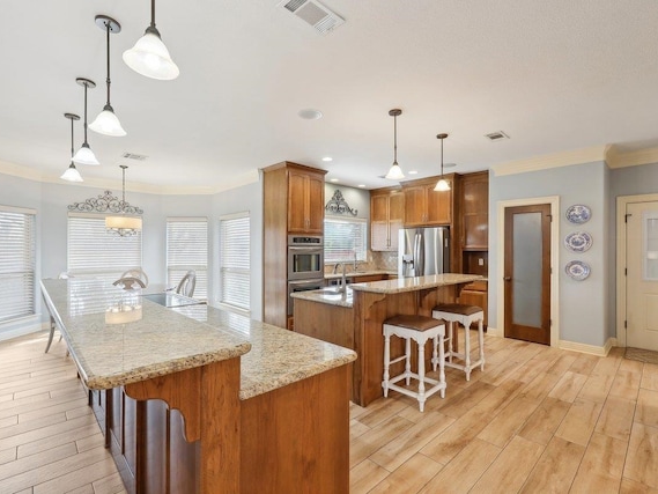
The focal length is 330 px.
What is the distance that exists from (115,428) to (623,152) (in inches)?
243

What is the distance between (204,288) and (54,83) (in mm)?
4917

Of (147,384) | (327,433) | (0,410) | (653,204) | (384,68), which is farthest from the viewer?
(653,204)

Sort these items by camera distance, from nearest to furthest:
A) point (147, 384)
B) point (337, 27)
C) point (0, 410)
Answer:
point (147, 384) < point (337, 27) < point (0, 410)

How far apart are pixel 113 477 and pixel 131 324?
149 cm

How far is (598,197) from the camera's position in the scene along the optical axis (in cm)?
416

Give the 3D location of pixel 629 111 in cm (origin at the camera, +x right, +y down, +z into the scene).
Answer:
(279, -125, 308)

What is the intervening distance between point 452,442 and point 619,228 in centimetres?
409

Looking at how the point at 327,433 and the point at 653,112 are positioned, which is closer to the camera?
the point at 327,433

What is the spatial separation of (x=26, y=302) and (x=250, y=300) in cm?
355

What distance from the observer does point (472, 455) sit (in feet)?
7.24

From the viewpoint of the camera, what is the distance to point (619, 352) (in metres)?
4.33

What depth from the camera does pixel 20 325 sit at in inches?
200

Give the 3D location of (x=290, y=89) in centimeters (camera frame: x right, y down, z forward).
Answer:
(-31, -127, 266)

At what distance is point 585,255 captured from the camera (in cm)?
428

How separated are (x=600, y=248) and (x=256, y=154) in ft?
15.2

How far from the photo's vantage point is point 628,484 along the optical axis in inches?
76.9

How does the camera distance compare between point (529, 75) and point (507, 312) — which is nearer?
point (529, 75)

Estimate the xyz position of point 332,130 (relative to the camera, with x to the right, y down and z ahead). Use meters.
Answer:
(0.04, -1.27, 3.58)

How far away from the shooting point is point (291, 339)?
1.65 metres

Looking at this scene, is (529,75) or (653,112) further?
(653,112)

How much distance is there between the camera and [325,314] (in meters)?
3.22

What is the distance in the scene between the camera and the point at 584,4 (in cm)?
174
